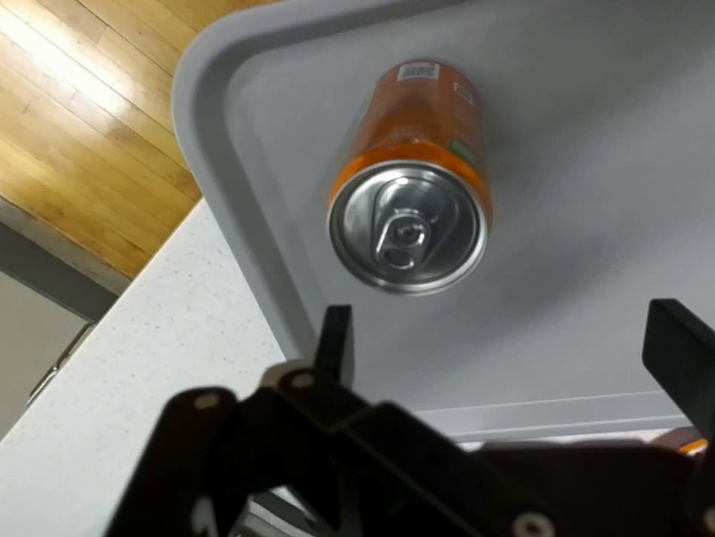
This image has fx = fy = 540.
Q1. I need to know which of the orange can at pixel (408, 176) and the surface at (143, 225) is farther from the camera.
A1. Ranking the orange can at pixel (408, 176) and the surface at (143, 225) by depth, the farther comes out as the surface at (143, 225).

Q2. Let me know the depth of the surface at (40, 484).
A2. The surface at (40, 484) appears at a camera distance of 53.5 centimeters.

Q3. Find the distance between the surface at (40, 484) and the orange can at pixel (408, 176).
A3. The orange can at pixel (408, 176) lies at a distance from the surface at (40, 484) of about 53.3 centimeters.

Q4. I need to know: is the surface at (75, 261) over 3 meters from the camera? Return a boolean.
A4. False

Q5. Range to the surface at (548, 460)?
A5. In camera coordinates, the surface at (548, 460) has a depth of 8.9 centimeters.

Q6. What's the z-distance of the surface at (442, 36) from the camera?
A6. From the viewpoint of this photo, the surface at (442, 36) is 23.9 centimeters away.

